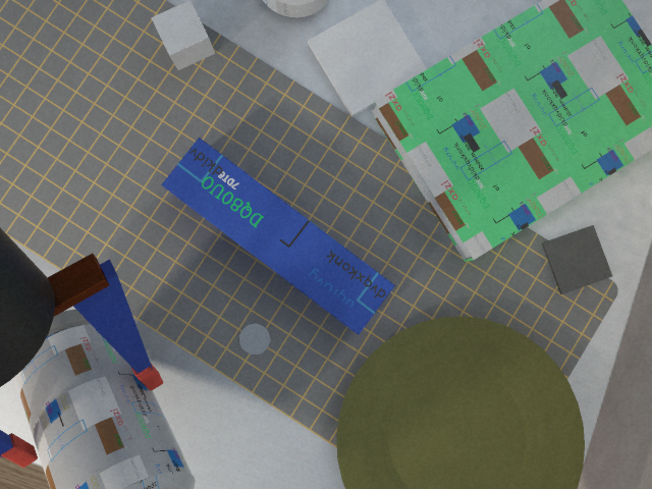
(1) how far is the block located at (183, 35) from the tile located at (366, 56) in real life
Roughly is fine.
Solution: Around 0.15 meters, point to point.
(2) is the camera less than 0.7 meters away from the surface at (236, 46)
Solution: Yes.
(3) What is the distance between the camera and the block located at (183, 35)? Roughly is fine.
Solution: Approximately 0.50 meters.
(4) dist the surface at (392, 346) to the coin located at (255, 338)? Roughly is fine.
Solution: I get 0.11 meters.
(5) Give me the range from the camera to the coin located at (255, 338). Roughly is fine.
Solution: That's 0.52 meters.
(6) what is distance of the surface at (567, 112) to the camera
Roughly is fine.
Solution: Maybe 0.51 meters.
